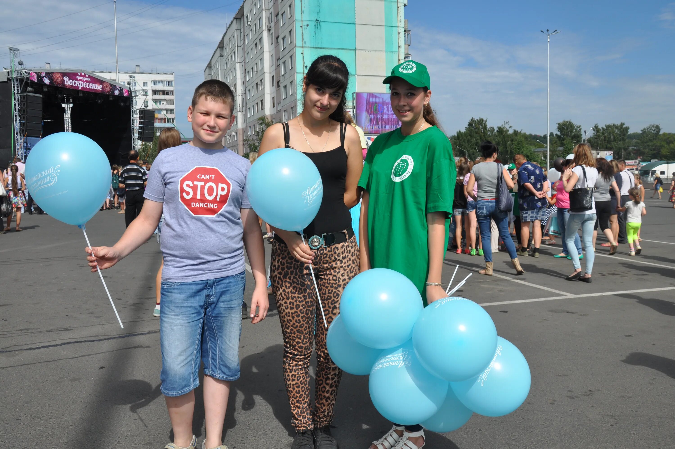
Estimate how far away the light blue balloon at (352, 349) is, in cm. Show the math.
Edges: (327, 331), (371, 367)
True size ≈ 26.5 cm
Size in the image = √((371 − 327)² + (367 − 331)²) = 57 px
Focal length ≈ 480 px
Distance from the camera = focal length × true size / size in the image = 480 × 26.5 / 57 = 223.2 cm
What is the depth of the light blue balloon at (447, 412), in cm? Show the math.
Edges: (450, 386), (421, 425)
True size ≈ 20.9 cm
Size in the image = √((450 − 421)² + (425 − 386)²) = 49 px
Distance from the camera = focal length × true size / size in the image = 480 × 20.9 / 49 = 204.7 cm
